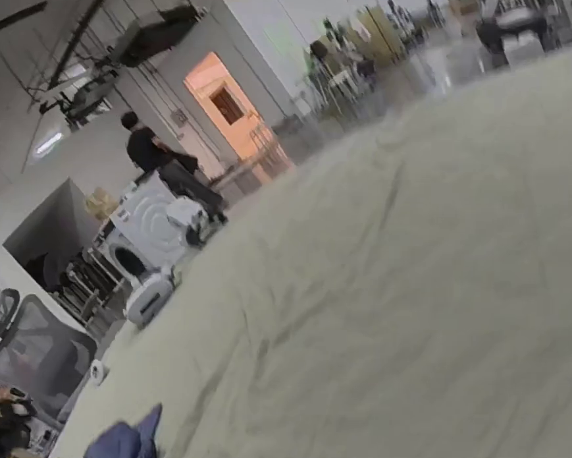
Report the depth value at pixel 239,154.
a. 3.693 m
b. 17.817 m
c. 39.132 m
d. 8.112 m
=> d
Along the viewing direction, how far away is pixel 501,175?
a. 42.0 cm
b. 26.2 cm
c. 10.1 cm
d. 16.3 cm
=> a
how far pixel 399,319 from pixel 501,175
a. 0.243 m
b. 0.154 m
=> a
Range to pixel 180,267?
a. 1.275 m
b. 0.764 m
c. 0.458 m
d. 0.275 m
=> a
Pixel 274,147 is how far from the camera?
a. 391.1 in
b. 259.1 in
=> b
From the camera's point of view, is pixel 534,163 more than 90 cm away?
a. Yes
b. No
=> b
